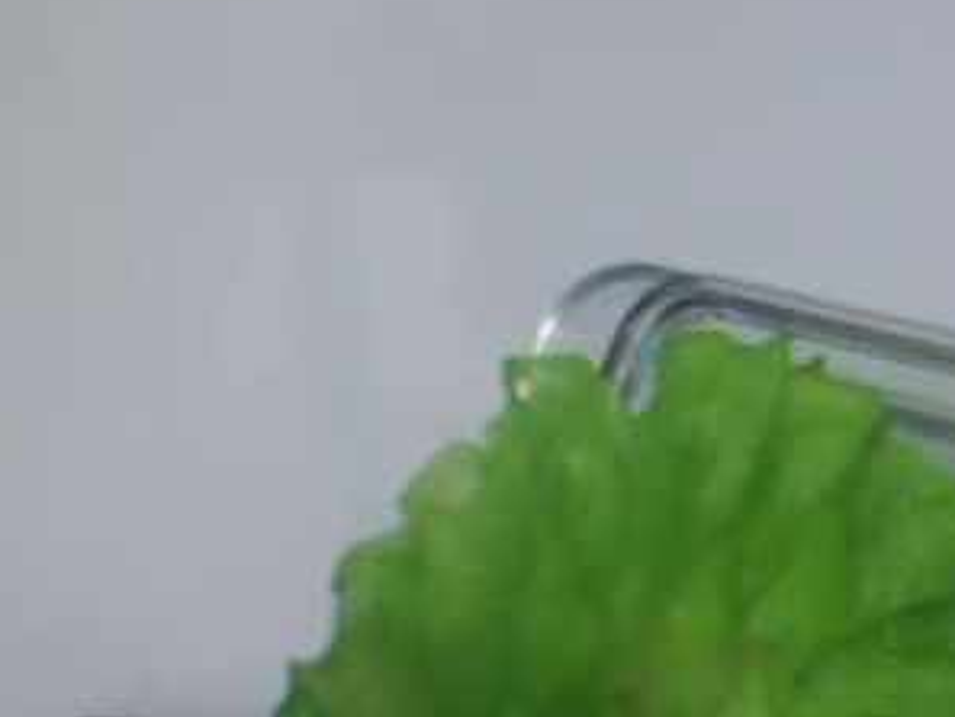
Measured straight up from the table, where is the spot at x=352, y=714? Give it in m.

0.096 meters

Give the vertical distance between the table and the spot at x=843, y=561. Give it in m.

0.055 meters

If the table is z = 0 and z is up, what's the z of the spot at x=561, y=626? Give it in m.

0.083 meters

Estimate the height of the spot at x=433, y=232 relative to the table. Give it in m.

0.000 meters

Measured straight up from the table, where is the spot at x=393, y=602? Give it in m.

0.094 meters

